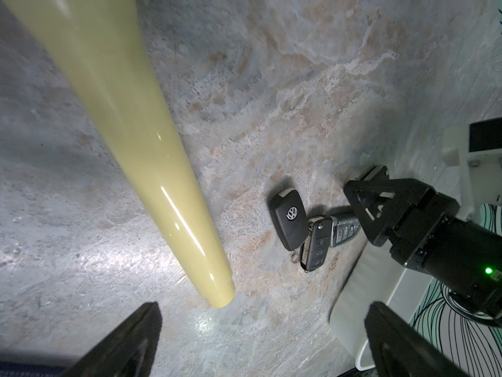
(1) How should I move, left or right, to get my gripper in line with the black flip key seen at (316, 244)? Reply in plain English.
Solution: To center on the black flip key seen at (316, 244), the arm must translate right.
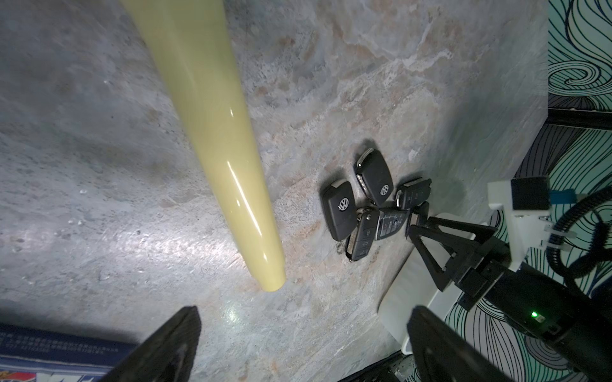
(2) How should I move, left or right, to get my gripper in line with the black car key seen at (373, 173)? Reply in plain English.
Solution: To center on the black car key seen at (373, 173), the arm must translate right.
